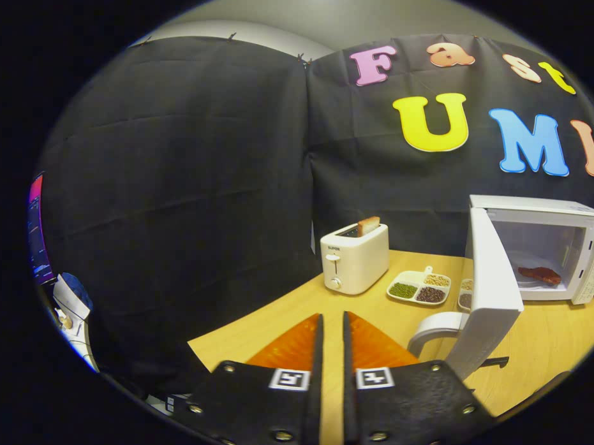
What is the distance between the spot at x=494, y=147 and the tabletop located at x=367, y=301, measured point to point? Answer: 0.762 m
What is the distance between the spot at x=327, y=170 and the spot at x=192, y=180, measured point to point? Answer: 0.583 m
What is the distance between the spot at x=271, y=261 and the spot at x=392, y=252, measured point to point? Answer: 0.486 m
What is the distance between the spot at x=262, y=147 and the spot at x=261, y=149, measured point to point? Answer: 0.011 m
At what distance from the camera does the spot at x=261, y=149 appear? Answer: 0.781 m
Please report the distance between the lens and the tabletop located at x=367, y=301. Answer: 0.441 m
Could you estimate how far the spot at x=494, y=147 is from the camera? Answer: 0.449 m
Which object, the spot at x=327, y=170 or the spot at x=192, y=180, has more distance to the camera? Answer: The spot at x=327, y=170
